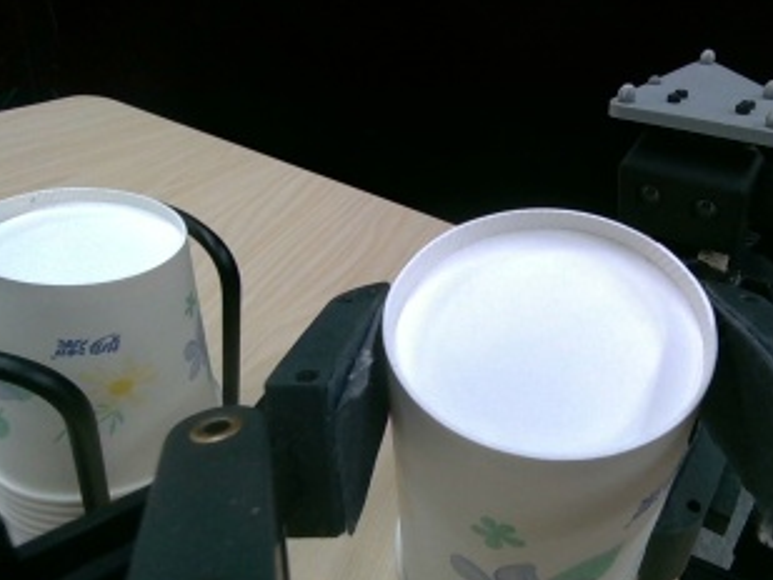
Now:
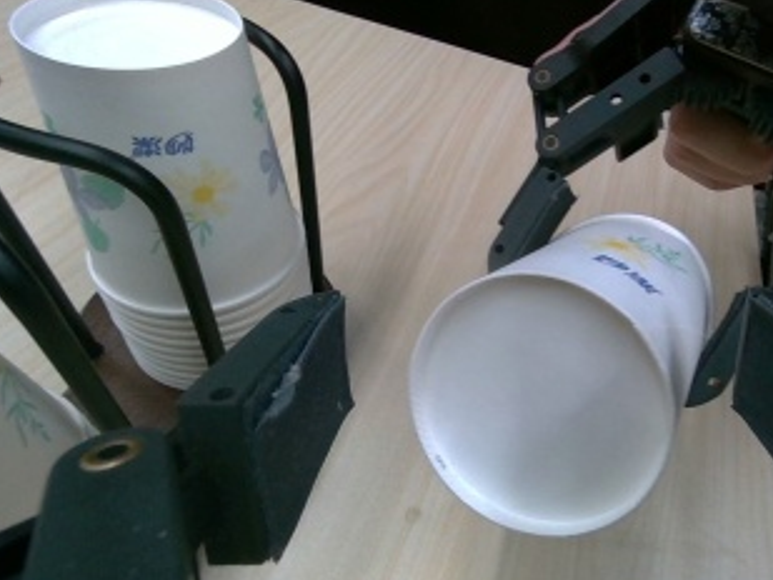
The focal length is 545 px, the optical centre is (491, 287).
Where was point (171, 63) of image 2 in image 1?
[110, 277]
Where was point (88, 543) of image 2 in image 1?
on the gripper
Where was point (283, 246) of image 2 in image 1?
hidden
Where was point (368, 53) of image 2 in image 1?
[313, 206]
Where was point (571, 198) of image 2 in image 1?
hidden
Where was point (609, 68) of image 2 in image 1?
hidden
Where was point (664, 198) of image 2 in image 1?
hidden
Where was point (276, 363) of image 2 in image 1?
on the gripper
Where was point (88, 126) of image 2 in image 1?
[14, 328]
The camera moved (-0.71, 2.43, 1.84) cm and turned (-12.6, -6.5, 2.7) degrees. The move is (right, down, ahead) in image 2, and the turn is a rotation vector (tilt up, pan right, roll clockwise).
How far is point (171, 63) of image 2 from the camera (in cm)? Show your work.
Same point in image 1: (110, 277)
Lens distortion: small
With the camera's turn undone = (110, 277) rotated by (12.6, 6.5, -2.7) degrees = (185, 176)
Parallax in y = 176 − 63 = 113 px
Pixels from centre = 176 − 287 = -111 px
Depth = (focal length × move down − pixels from centre × move ahead) / parallax = (545 × 2.43 − (-111) × 1.84) / 113 = (1324.35 − (-204.24)) / 113 = 1528.59 / 113 = 13.5 cm
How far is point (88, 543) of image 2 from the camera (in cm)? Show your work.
Same point in image 1: it moves with the camera, so can't triangulate
Estimated depth ≈ 4.8 cm
